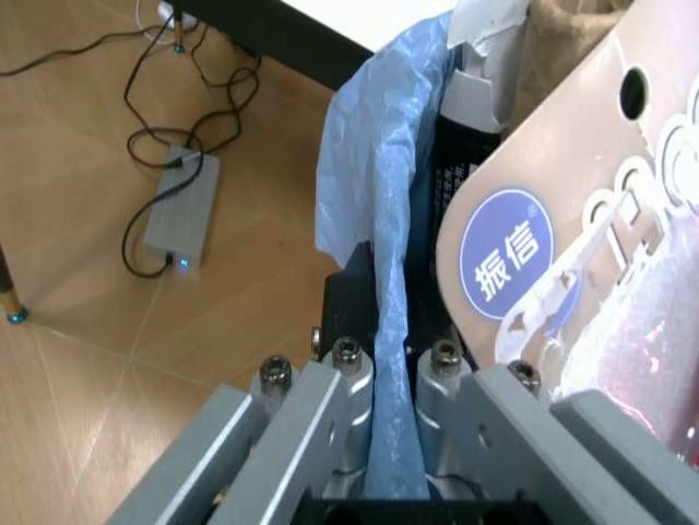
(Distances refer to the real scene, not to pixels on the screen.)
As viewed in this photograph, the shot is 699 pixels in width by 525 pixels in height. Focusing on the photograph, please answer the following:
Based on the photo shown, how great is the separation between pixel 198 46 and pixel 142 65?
0.19m

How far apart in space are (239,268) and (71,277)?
384 millimetres

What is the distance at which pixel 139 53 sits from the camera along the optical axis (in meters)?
1.11

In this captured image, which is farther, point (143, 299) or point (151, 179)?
point (151, 179)

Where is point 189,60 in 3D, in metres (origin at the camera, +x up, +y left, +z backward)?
(0.509, 0.529, -1.171)

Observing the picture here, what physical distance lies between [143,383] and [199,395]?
123 mm

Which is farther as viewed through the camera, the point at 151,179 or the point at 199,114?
the point at 199,114

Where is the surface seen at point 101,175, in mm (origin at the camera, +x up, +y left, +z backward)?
(179, 660, -935)

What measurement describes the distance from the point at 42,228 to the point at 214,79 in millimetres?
595

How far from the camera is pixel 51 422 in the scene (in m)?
0.72

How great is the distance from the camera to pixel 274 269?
1006 millimetres

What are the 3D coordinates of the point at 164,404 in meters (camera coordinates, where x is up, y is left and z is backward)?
(-0.236, 0.419, -0.801)

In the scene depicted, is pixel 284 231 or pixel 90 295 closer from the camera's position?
pixel 90 295

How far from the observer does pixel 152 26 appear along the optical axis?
116.1 cm

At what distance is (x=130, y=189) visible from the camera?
948 mm

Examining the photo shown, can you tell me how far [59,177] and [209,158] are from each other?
36.5 centimetres

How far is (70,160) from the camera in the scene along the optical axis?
92.4 cm

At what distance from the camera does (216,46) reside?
1.23 metres

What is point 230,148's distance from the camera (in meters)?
1.10

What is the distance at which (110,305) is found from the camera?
834 millimetres

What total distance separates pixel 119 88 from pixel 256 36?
1.05 metres
